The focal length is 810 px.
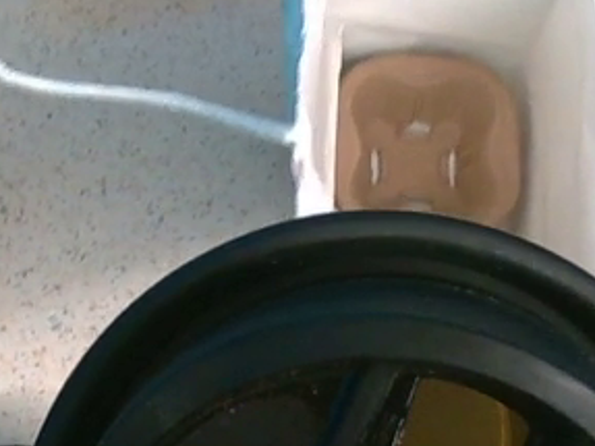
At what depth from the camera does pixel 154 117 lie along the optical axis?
0.505m

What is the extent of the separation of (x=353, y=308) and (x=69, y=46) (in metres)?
0.471

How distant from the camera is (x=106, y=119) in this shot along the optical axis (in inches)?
19.67

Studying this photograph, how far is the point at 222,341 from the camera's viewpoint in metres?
0.079

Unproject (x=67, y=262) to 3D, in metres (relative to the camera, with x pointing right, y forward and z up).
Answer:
(-0.128, 0.466, -0.023)

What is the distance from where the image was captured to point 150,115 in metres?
0.505

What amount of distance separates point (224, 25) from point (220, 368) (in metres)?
0.478

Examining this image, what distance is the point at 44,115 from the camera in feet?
1.625

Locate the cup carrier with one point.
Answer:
[428,140]

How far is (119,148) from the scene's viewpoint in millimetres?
494

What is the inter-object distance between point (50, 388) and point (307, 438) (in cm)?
38.8

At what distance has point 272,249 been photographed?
8.9cm

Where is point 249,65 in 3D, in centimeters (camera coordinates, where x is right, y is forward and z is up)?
(-2.9, 52.6, 9.8)

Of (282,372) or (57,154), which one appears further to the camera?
(57,154)

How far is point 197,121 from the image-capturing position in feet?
1.666

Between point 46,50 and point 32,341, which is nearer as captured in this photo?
point 32,341

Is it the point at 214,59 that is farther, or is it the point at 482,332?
the point at 214,59
